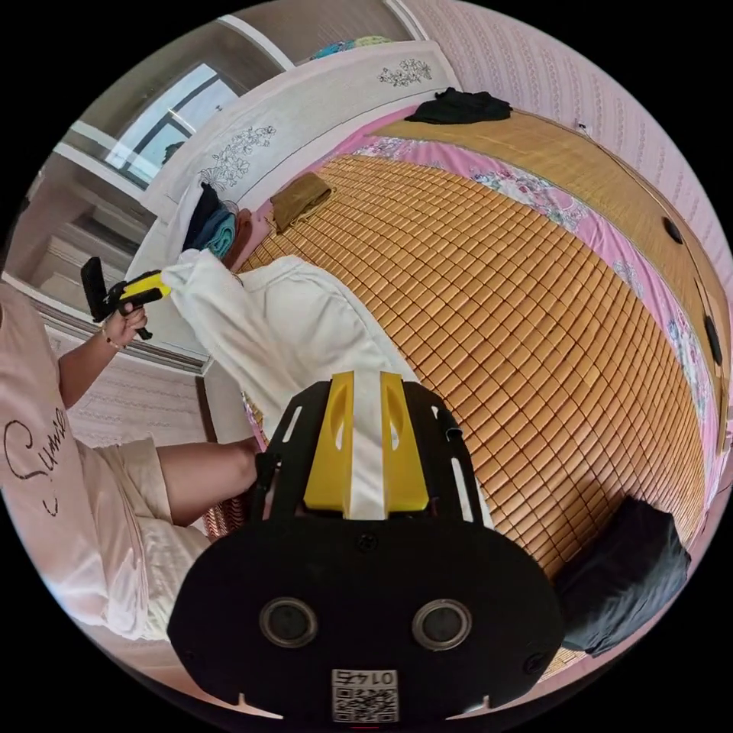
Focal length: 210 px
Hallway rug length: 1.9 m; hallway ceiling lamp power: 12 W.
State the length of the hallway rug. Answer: The hallway rug is 1.9 m long.
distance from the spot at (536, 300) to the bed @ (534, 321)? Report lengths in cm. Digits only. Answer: 4.3
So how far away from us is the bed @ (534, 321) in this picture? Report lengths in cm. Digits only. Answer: 29.7
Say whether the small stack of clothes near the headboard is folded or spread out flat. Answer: The clothes near the headboard are folded.
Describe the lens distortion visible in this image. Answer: The image has strong fisheye distortion, with a circular view surrounded by black corners.
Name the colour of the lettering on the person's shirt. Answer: Black
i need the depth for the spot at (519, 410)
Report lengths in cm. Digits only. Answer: 28.5
